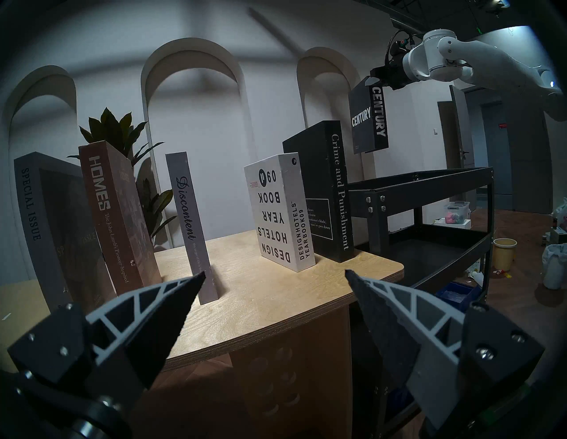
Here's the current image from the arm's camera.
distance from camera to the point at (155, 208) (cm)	145.0
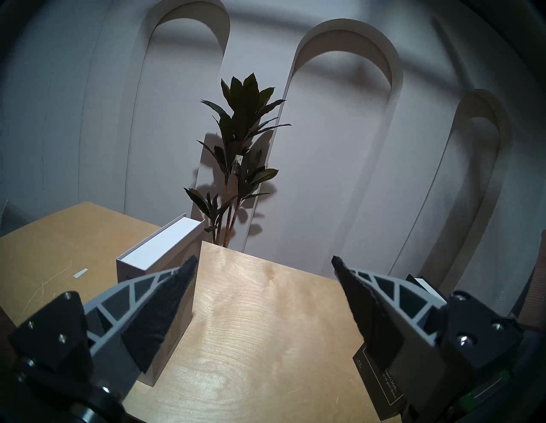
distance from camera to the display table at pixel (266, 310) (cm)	56.0
